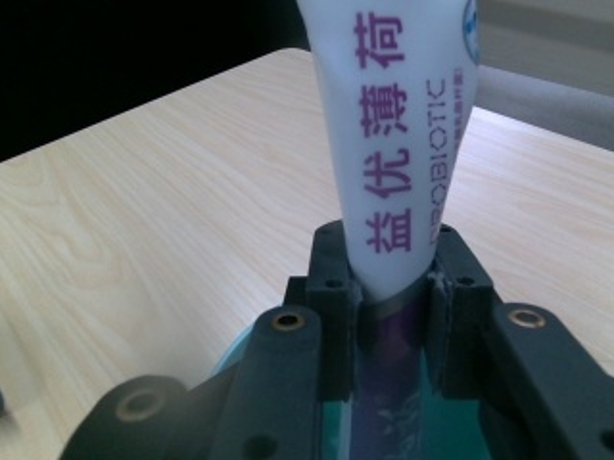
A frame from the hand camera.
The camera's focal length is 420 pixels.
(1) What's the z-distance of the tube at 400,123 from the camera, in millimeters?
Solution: ~70 millimeters
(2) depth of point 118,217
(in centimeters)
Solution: ~34 centimeters
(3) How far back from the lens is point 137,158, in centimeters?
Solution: ~41 centimeters
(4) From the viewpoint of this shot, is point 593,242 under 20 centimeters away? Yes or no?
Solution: no
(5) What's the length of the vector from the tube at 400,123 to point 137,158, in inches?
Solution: ~15 inches
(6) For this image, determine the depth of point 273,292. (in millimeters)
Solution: ~263 millimeters
